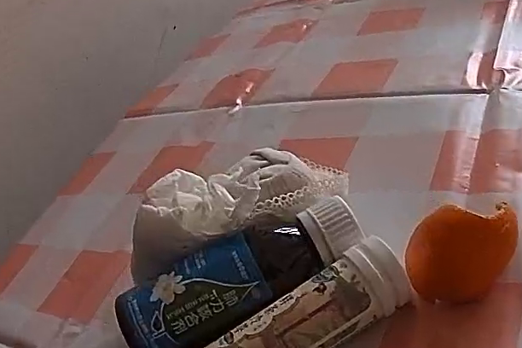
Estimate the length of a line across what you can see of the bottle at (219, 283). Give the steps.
Real span ≈ 11.2 cm
Endpoints: (128, 344), (344, 200)
Span in pixels = √((344 − 128)² + (344 − 200)²) = 260 px
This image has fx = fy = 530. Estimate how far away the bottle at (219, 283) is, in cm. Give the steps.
Distance from the camera = focal length × real span ÷ span in pixels = 530 × 11.2 ÷ 260 = 22.8 cm
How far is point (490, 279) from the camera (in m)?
0.211
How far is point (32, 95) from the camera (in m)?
0.555
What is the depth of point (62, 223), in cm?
36.7
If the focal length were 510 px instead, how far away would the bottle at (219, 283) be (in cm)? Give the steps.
Distance from the camera = focal length × real span ÷ span in pixels = 510 × 11.2 ÷ 260 = 22.0 cm
